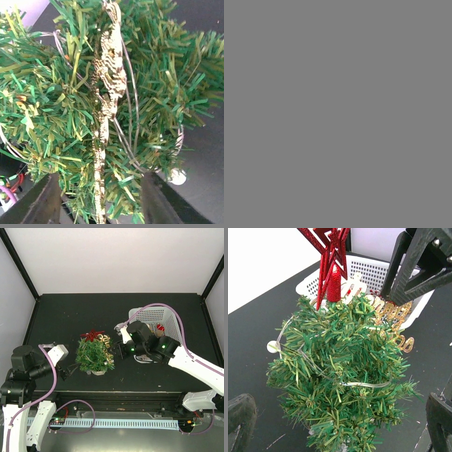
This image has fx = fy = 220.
> How far away is the gold ornament at column 108, row 82 from the hand's fingertips? In cm, please. Just the number.
5.0
